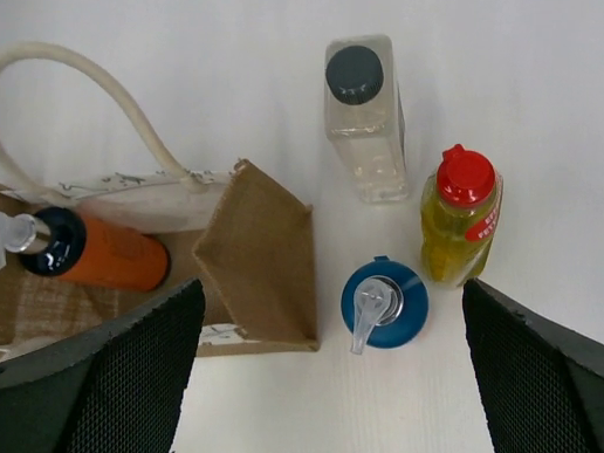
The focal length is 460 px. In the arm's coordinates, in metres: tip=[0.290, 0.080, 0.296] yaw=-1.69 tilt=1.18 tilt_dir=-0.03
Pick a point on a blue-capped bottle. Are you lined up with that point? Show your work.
Blue-capped bottle: pixel (385, 297)
Going straight down, the gripper lands at: (375, 316)
Offset right in the image ≈ 0.006 m
Offset up in the image ≈ 0.010 m
Image right, in the arm's axes = (cos(yaw), sin(yaw)) = (cos(-1.69), sin(-1.69)) = (-0.119, -0.993)
Image up, in the arm's axes = (-sin(yaw), cos(yaw)) = (0.993, -0.119)
Move = offset right × image right + offset up × image up = 0.006 × (-0.119, -0.993) + 0.010 × (0.993, -0.119) = (0.009, -0.007) m
New position = tip + move = (0.290, 0.080) + (0.009, -0.007) = (0.299, 0.073) m
Distance to move = √(0.009² + (-0.007)²) = 0.011 m
Lined up (within 0.02 m)? 0.011 < 0.02, so yes
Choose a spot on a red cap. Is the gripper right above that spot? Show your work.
Red cap: pixel (466, 177)
Going straight down, the gripper lands at: (375, 316)
Offset right in the image ≈ 0.051 m
Offset up in the image ≈ 0.065 m
Image right, in the arm's axes = (cos(yaw), sin(yaw)) = (cos(-1.69), sin(-1.69)) = (-0.119, -0.993)
Image up, in the arm's axes = (-sin(yaw), cos(yaw)) = (0.993, -0.119)
Move = offset right × image right + offset up × image up = 0.051 × (-0.119, -0.993) + 0.065 × (0.993, -0.119) = (0.058, -0.058) m
New position = tip + move = (0.290, 0.080) + (0.058, -0.058) = (0.348, 0.022) m
Distance to move = √(0.058² + (-0.058)²) = 0.082 m
Lined up (within 0.02 m)? 0.082 ≥ 0.02, so no
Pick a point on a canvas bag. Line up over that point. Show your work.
Canvas bag: pixel (251, 253)
Going straight down, the gripper lands at: (375, 316)
Offset right in the image ≈ -0.108 m
Offset up in the image ≈ 0.058 m
Image right, in the arm's axes = (cos(yaw), sin(yaw)) = (cos(-1.69), sin(-1.69)) = (-0.119, -0.993)
Image up, in the arm's axes = (-sin(yaw), cos(yaw)) = (0.993, -0.119)
Move = offset right × image right + offset up × image up = -0.108 × (-0.119, -0.993) + 0.058 × (0.993, -0.119) = (0.070, 0.100) m
New position = tip + move = (0.290, 0.080) + (0.070, 0.100) = (0.360, 0.180) m
Distance to move = √(0.070² + 0.100²) = 0.122 m
Lined up before moving (within 0.02 m)? 0.122 ≥ 0.02, so no
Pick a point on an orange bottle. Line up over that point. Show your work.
Orange bottle: pixel (66, 245)
Going straight down, the gripper lands at: (375, 316)
Offset right in the image ≈ -0.243 m
Offset up in the image ≈ 0.061 m
Image right, in the arm's axes = (cos(yaw), sin(yaw)) = (cos(-1.69), sin(-1.69)) = (-0.119, -0.993)
Image up, in the arm's axes = (-sin(yaw), cos(yaw)) = (0.993, -0.119)
Move = offset right × image right + offset up × image up = -0.243 × (-0.119, -0.993) + 0.061 × (0.993, -0.119) = (0.089, 0.234) m
New position = tip + move = (0.290, 0.080) + (0.089, 0.234) = (0.379, 0.314) m
Distance to move = √(0.089² + 0.234²) = 0.250 m
Lined up before moving (within 0.02 m)? 0.250 ≥ 0.02, so no
